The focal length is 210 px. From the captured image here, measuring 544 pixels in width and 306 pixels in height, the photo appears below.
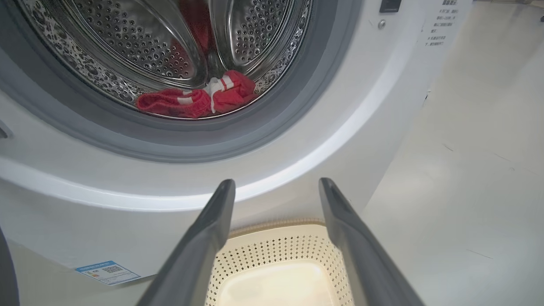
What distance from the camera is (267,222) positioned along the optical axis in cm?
36.8

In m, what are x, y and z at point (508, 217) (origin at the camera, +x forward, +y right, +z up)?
(0.514, 0.616, -0.166)

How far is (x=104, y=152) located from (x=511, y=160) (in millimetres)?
1064

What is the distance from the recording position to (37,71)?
17.1cm

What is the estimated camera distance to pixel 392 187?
588 mm

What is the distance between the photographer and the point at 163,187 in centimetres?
27.4

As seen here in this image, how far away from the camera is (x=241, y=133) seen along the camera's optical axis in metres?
0.262

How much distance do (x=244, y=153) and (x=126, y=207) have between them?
161mm

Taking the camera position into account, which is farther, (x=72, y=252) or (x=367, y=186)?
(x=367, y=186)

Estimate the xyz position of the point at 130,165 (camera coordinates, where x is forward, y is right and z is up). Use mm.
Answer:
(240, -161, -14)

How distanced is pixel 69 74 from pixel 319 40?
0.259 metres

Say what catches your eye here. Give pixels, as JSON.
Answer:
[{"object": "steel drum", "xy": [137, 46]}]

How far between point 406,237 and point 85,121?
0.613 metres

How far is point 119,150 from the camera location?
0.222 m

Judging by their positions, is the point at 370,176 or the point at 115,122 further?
the point at 370,176

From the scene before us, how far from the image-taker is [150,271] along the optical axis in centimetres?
38.5

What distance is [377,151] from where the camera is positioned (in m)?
0.330

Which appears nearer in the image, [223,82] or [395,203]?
[223,82]
